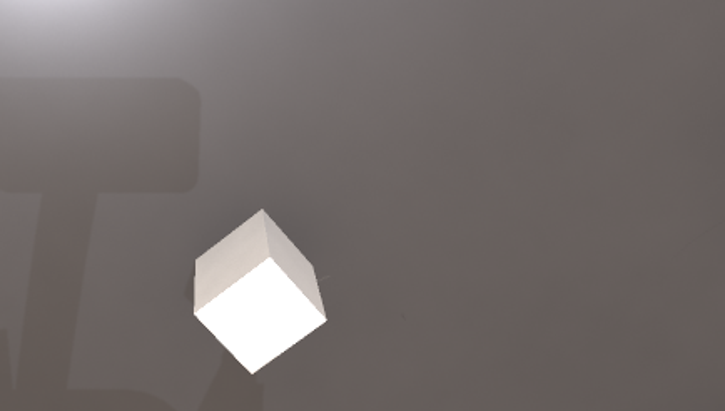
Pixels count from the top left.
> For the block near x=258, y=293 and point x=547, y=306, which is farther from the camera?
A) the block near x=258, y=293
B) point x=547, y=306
B)
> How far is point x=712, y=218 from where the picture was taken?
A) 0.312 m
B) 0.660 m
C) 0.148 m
A)
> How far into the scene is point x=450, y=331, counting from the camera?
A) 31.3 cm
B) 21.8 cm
A)
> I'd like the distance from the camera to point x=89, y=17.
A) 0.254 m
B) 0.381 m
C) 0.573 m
A)
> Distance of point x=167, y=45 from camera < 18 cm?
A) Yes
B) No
B)
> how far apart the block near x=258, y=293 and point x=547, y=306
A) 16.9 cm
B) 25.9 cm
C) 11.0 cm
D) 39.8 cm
C)
